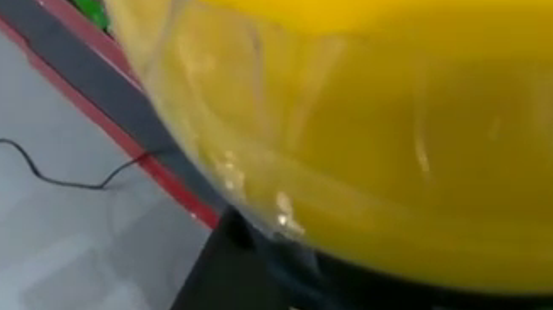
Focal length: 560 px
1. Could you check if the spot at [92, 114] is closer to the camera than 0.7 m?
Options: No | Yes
No
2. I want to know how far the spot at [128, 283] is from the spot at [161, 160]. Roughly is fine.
0.3 m
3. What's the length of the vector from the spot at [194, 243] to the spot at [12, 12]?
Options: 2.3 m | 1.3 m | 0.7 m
0.7 m
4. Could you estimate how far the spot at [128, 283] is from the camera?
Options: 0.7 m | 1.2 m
1.2 m
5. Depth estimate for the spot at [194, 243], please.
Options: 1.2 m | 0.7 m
1.2 m
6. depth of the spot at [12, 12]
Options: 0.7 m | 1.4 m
1.4 m
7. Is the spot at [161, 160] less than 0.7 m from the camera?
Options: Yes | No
No
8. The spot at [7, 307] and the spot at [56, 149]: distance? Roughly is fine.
0.3 m
